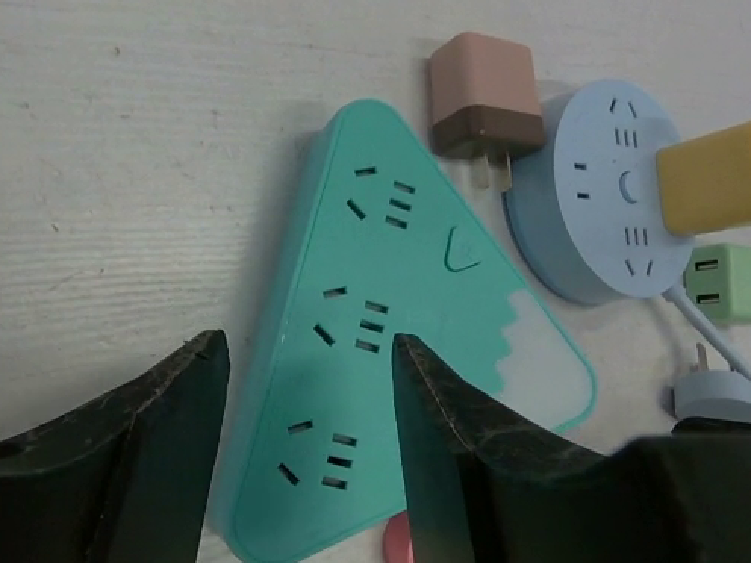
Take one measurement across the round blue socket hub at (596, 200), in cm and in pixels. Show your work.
True size ≈ 9.2 cm
Opposite edges: (581, 88), (610, 299)
Size in pixels = √((610 - 581)² + (299 - 88)²) = 213 px
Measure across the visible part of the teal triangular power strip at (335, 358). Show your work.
True size ≈ 10.7 cm
Opposite edges: (227, 440), (492, 241)
Size in pixels = √((492 - 227)² + (440 - 241)²) = 331 px
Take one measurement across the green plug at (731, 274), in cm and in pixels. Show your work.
True size ≈ 4.1 cm
Opposite edges: (730, 244), (733, 324)
Size in pixels = √((733 - 730)² + (324 - 244)²) = 80 px
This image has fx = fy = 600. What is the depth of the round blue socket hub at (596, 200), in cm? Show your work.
Distance = focal length × true size / size in pixels = 600 × 9.2 / 213 = 25.9 cm
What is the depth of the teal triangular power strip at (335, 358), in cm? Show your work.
Distance = focal length × true size / size in pixels = 600 × 10.7 / 331 = 19.4 cm
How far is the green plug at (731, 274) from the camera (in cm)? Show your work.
Distance = focal length × true size / size in pixels = 600 × 4.1 / 80 = 30.8 cm
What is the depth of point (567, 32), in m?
0.299
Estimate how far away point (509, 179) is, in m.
0.247
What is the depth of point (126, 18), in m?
0.194
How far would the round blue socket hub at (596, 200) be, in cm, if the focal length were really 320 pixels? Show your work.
Distance = focal length × true size / size in pixels = 320 × 9.2 / 213 = 13.8 cm
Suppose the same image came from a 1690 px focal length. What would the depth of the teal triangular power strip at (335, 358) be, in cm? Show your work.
Distance = focal length × true size / size in pixels = 1690 × 10.7 / 331 = 54.6 cm
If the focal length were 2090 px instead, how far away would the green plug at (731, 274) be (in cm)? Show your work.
Distance = focal length × true size / size in pixels = 2090 × 4.1 / 80 = 107.1 cm
